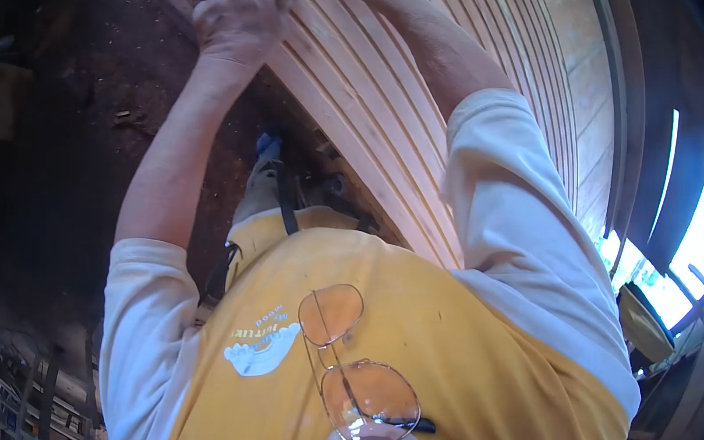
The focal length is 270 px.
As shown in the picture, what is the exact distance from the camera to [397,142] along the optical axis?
0.408 m

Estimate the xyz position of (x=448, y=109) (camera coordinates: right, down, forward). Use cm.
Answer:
(9.7, -11.1, 24.2)

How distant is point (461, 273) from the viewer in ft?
0.750

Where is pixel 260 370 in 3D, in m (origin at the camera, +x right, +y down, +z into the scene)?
(-0.065, 0.108, 0.163)

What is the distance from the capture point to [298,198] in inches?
26.20

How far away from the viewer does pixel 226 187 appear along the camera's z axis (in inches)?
44.43

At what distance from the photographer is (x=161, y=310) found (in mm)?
187

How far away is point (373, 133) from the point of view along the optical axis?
389mm

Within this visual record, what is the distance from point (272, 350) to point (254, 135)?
1.089 meters

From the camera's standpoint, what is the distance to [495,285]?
0.177 meters

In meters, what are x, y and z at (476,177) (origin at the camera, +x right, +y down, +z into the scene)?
(0.112, -0.039, 0.224)

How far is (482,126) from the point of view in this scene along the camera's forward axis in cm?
19.7

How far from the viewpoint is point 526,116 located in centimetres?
19.4
